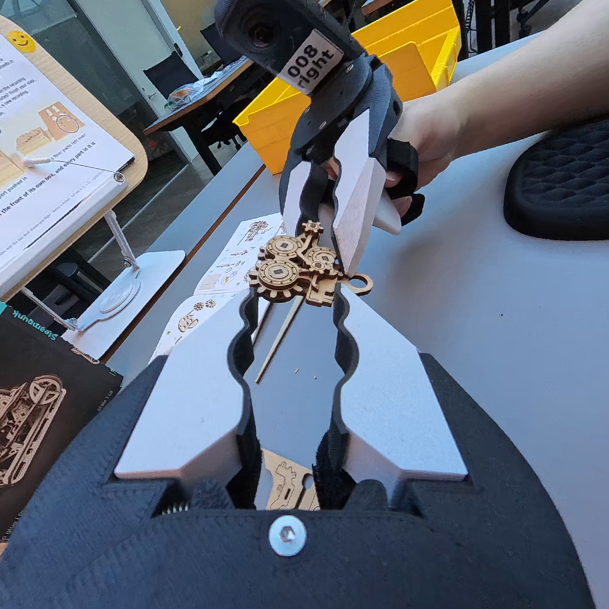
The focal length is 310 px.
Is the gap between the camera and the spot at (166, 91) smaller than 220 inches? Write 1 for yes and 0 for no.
1
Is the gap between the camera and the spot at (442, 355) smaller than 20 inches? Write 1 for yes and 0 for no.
1
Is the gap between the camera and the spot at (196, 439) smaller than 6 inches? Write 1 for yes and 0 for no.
1
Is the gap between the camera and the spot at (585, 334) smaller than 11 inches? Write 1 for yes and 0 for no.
1
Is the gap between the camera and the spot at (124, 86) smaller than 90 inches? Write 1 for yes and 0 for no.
0
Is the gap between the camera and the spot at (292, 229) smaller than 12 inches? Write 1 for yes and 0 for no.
1
